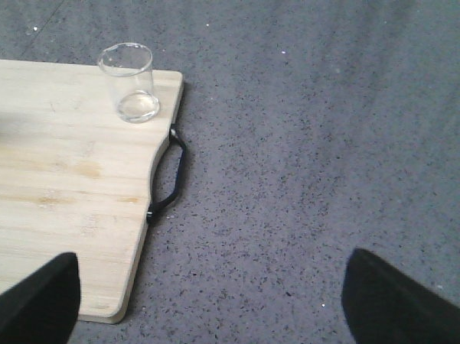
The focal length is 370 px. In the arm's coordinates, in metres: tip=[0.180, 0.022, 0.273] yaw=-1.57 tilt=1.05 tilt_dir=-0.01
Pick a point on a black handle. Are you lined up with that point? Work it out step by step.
Black handle: at (168, 176)
Where the gripper would land if lowered vertically: below the image
Offset right in the image ≈ -0.042 m
Offset up in the image ≈ 0.174 m
Image right, in the arm's axes = (cos(yaw), sin(yaw)) = (cos(-1.57), sin(-1.57)) = (0.001, -1.000)
Image up, in the arm's axes = (-sin(yaw), cos(yaw)) = (1.000, 0.001)
Move = offset right × image right + offset up × image up = -0.042 × (0.001, -1.000) + 0.174 × (1.000, 0.001) = (0.174, 0.042) m
Goal = tip + move = (0.180, 0.022) + (0.174, 0.042) = (0.354, 0.064) m
Length of the move = √(0.174² + 0.042²) = 0.179 m
Lined up (within 0.02 m)? 0.179 ≥ 0.02, so no
